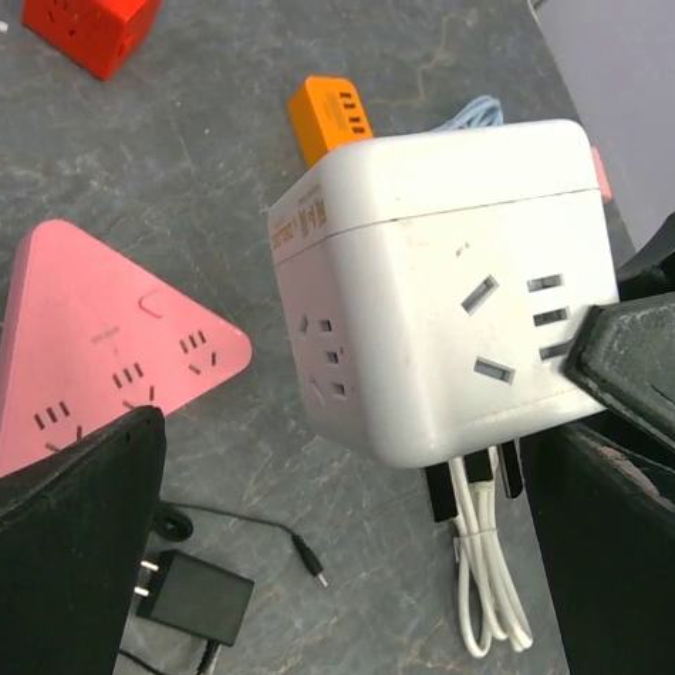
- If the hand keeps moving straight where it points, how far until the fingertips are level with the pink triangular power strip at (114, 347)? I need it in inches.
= 4.7
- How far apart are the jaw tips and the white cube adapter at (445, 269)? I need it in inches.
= 2.2
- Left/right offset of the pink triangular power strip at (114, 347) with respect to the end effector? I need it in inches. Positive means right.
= -4.6
